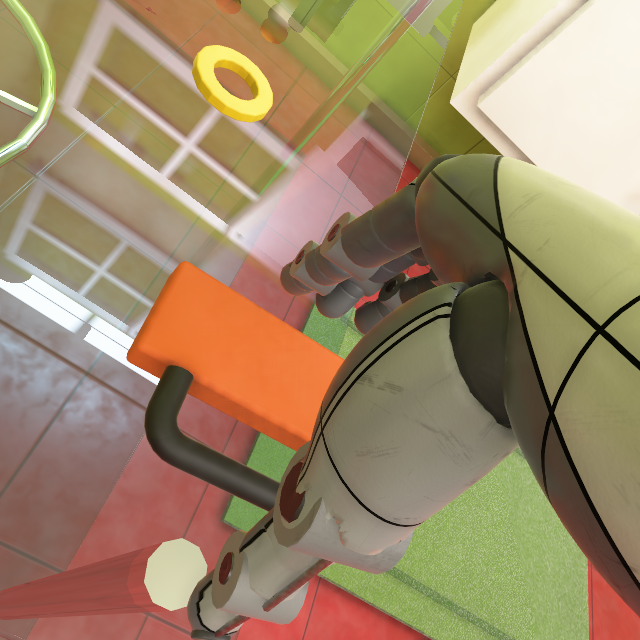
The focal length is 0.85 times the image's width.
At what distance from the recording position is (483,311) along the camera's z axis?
85 mm

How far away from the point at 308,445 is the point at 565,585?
1695 mm

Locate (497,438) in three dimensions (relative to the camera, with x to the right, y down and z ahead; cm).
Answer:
(2.8, 1.9, 8.6)

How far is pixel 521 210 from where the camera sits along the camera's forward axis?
0.092m

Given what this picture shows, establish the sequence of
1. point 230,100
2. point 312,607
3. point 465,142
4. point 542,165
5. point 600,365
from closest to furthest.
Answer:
point 600,365 → point 230,100 → point 312,607 → point 542,165 → point 465,142

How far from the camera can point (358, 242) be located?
167 mm

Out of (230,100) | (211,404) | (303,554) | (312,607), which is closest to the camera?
(303,554)

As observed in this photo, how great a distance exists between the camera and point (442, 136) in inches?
80.65

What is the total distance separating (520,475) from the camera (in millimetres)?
1586

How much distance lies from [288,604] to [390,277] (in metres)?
0.123

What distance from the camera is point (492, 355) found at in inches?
3.23

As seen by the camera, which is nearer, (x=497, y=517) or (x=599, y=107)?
(x=599, y=107)

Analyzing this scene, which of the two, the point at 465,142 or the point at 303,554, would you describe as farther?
the point at 465,142

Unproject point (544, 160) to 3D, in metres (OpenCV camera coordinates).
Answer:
(0.559, -0.397, 1.370)

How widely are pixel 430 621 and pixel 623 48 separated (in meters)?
1.285

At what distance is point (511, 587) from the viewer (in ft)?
4.540

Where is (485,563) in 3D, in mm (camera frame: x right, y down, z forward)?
(411, 604, 1365)

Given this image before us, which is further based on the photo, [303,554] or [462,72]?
[462,72]

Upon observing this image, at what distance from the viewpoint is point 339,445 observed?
9.8 cm

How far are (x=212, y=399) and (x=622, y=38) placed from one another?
1278mm

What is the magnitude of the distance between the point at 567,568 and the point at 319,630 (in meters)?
0.845

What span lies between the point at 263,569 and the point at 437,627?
1.272 meters

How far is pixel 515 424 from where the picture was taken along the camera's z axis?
76mm
